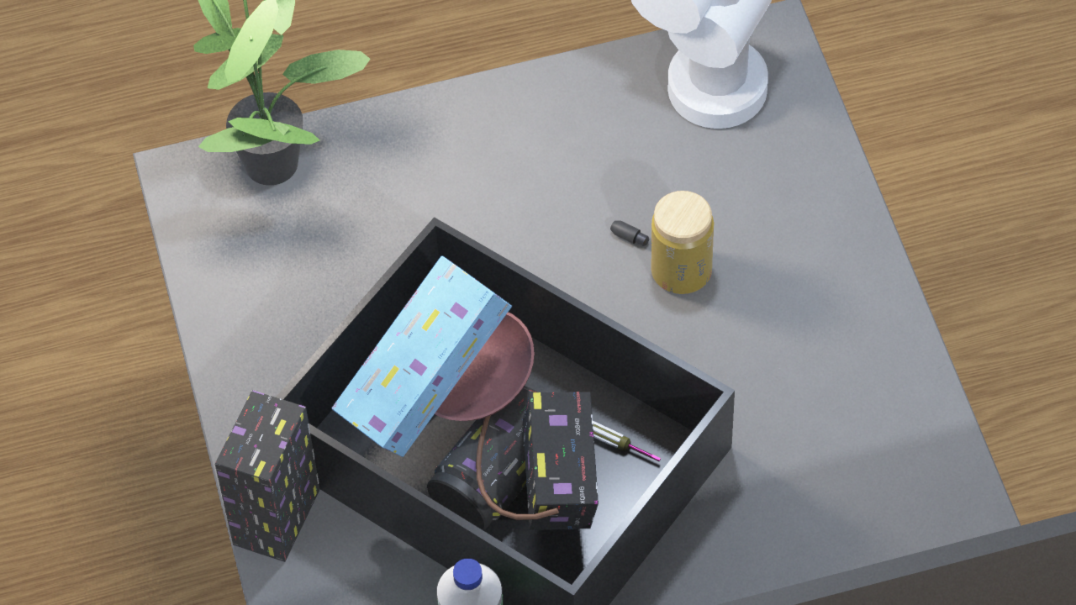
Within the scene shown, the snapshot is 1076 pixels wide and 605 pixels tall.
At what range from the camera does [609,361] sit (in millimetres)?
3358

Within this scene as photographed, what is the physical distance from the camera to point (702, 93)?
3575mm

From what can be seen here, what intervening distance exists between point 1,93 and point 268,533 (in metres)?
1.418

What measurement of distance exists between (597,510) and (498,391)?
170 millimetres

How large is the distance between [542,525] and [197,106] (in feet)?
4.638

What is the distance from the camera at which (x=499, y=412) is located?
129.08 inches

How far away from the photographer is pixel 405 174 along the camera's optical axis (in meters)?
3.564

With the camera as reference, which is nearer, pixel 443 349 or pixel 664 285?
pixel 443 349

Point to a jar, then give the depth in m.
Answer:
(495, 466), 3.245 m

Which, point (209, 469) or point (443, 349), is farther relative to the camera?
point (209, 469)

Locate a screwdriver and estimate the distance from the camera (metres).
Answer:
(617, 439), 3.336 metres

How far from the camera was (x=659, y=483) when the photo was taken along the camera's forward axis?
3188 mm

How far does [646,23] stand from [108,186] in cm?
82.4

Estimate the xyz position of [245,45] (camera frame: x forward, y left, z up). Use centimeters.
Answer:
(323.1, 31.0, 27.3)

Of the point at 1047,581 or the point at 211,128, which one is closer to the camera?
the point at 1047,581

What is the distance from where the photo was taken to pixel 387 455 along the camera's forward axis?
3.351m

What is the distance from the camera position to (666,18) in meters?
3.452

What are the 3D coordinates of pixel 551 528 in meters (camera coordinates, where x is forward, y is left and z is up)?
(3.219, -0.014, -0.240)

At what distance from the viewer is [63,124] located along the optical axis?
173.70 inches
